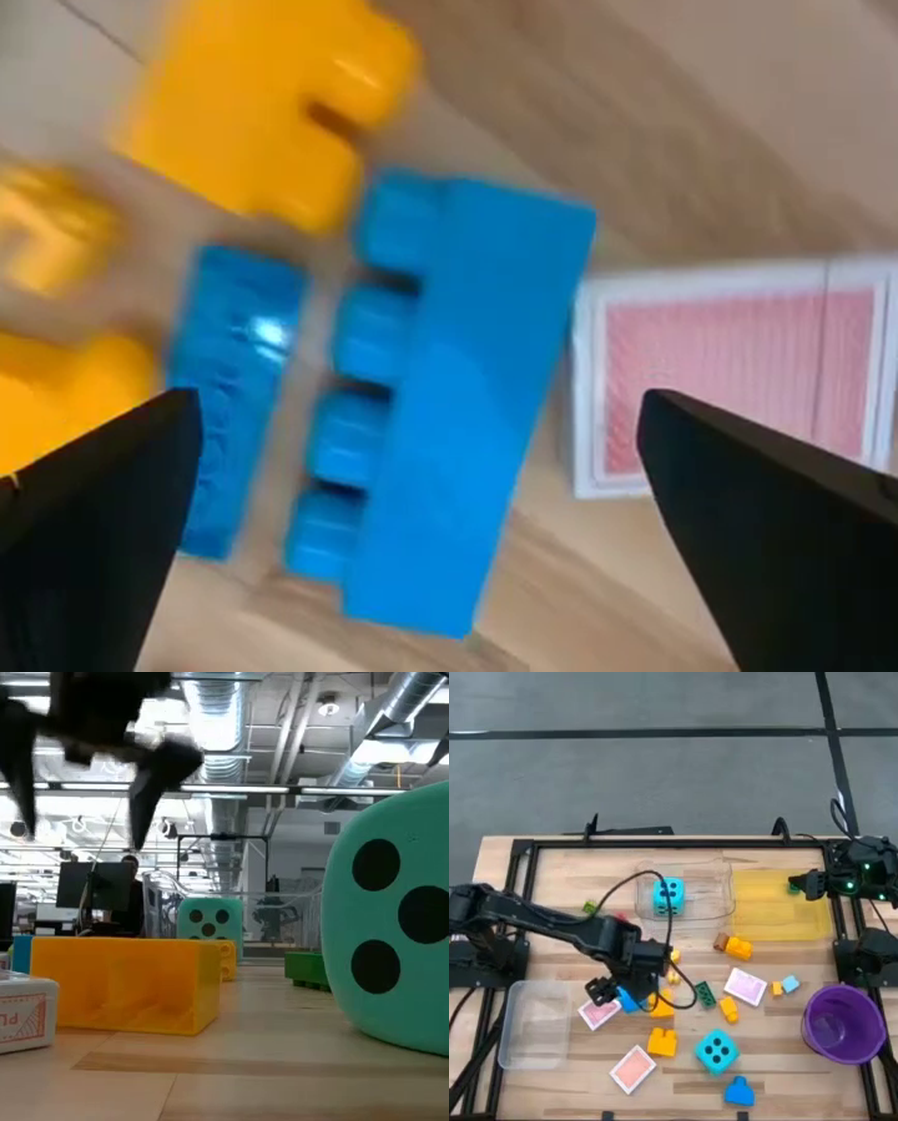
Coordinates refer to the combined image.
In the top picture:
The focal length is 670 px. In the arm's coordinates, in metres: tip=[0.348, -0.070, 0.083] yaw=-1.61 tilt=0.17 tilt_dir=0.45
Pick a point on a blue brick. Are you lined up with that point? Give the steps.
Blue brick: at (439, 393)
Spot straight below the gripper: (428, 326)
Gap right in the image ~ 0.003 m
Gap up in the image ~ -0.019 m
Image right, in the arm's axes = (cos(yaw), sin(yaw)) = (cos(-1.61), sin(-1.61)) = (-0.039, -0.999)
Image up, in the arm's axes = (-sin(yaw), cos(yaw)) = (0.999, -0.039)
Move = gap right * image right + gap up * image up = 0.003 * (-0.039, -0.999) + (-0.019) * (0.999, -0.039) = (-0.019, -0.002) m
Goal = tip + move = (0.348, -0.070) + (-0.019, -0.002) = (0.329, -0.072) m
Distance to move = sqrt((-0.019)**2 + (-0.002)**2) = 0.019 m
Lined up (within 0.02 m)? 0.019 < 0.02, so yes
